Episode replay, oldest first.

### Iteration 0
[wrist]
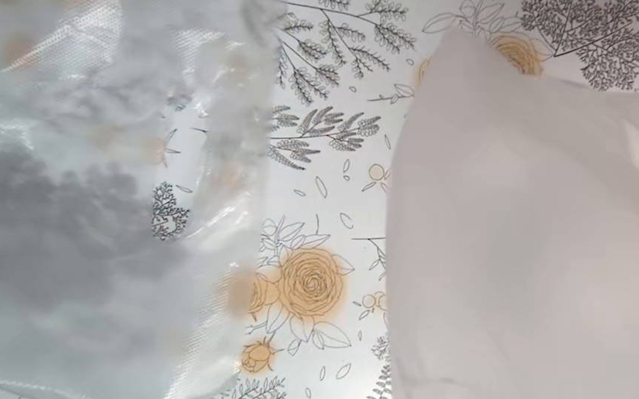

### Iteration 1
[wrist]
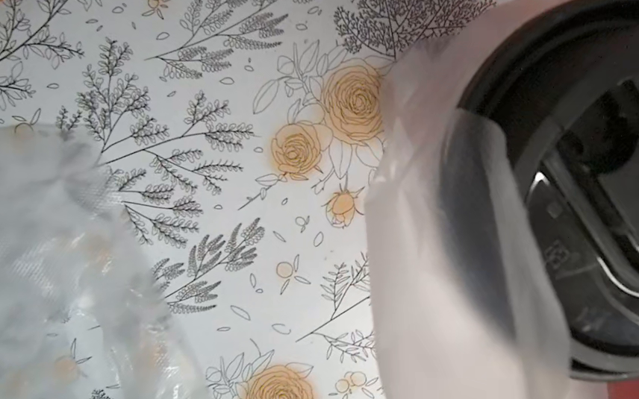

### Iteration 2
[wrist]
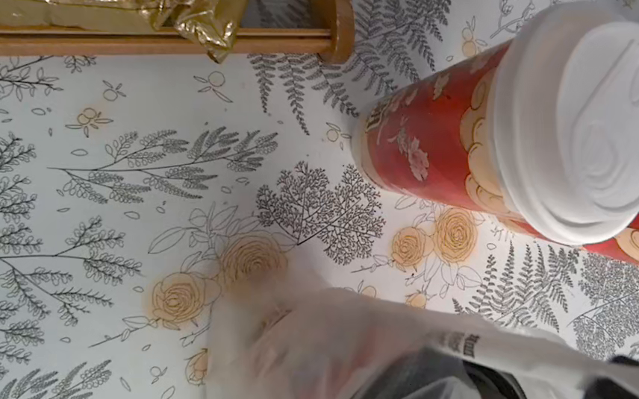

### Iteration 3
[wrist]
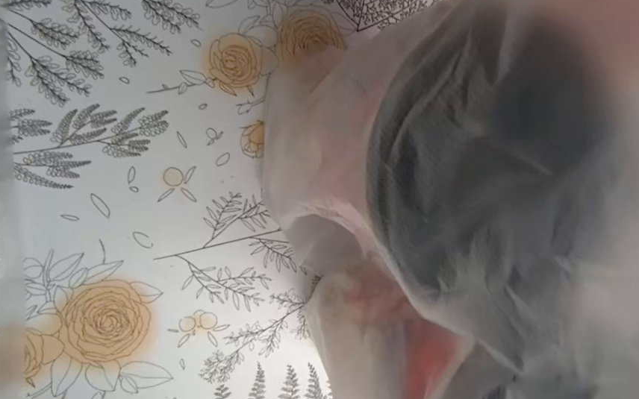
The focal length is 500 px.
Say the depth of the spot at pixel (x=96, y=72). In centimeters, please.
Estimated at 26.7 cm.
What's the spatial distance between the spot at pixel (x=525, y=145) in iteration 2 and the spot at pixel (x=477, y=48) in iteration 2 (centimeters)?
Close to 22.0 cm.
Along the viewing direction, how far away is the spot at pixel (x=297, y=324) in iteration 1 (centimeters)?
Its depth is about 30.4 cm.
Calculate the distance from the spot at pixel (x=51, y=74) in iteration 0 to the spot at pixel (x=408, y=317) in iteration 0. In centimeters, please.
Around 25.4 cm, point to point.
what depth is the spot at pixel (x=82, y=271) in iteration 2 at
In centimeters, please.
The spot at pixel (x=82, y=271) in iteration 2 sits about 28.1 cm away.
